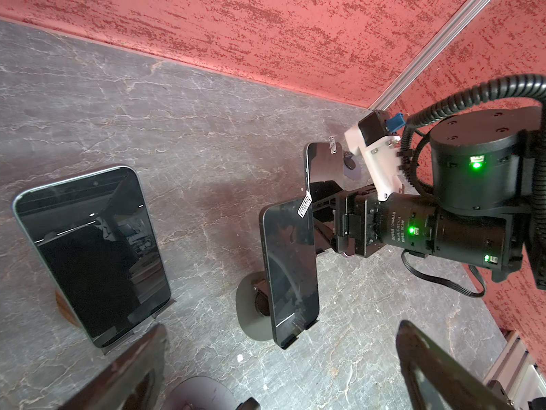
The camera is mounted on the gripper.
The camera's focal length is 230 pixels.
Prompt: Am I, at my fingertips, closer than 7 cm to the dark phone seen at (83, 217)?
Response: No

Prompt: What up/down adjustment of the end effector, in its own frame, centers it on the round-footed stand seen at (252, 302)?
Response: Go 16.3 cm down.

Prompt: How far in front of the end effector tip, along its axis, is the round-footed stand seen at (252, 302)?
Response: Estimated 16.1 cm.

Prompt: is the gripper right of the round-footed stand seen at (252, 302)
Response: Yes

